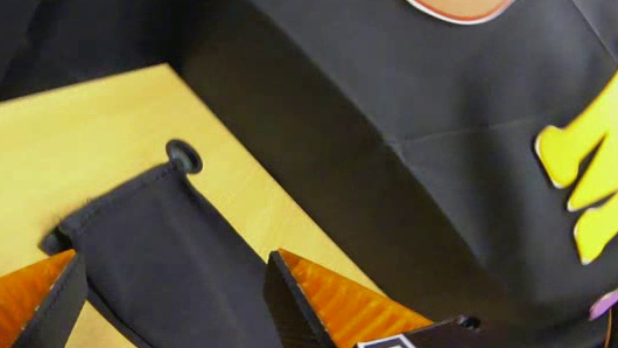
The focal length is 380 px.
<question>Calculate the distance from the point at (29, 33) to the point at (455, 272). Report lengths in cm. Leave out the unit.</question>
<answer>81.1</answer>
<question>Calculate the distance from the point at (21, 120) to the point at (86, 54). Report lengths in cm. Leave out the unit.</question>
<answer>28.9</answer>
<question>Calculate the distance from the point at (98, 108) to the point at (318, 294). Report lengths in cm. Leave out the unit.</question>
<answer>39.3</answer>
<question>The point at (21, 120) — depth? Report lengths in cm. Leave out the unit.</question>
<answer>28.4</answer>
